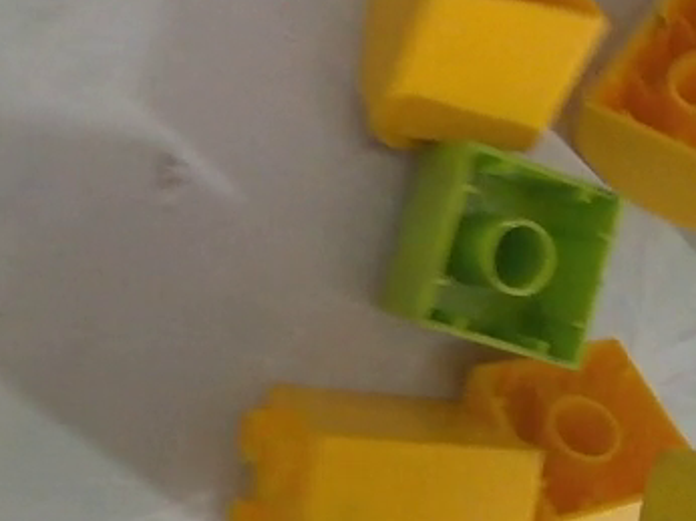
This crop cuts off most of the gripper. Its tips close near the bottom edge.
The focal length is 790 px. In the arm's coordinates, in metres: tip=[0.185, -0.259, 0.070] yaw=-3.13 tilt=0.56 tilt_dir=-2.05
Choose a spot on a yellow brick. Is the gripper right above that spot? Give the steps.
Yellow brick: at (397, 517)
Where the gripper would land: (216, 401)
Error right in the picture ≈ 0.021 m
Error up in the picture ≈ -0.012 m
Picture right, in the arm's axes = (cos(yaw), sin(yaw)) = (cos(-3.13), sin(-3.13)) = (-1.000, -0.012)
Picture up, in the arm's axes = (-sin(yaw), cos(yaw)) = (0.012, -1.000)
Move = error right * picture right + error up * picture up = 0.021 * (-1.000, -0.012) + (-0.012) * (0.012, -1.000) = (-0.021, 0.012) m
Goal = tip + move = (0.185, -0.259) + (-0.021, 0.012) = (0.164, -0.247) m
Distance to move = sqrt((-0.021)^2 + 0.012^2) = 0.024 m
Lined up (within 0.02 m)? 0.024 >= 0.02, so no
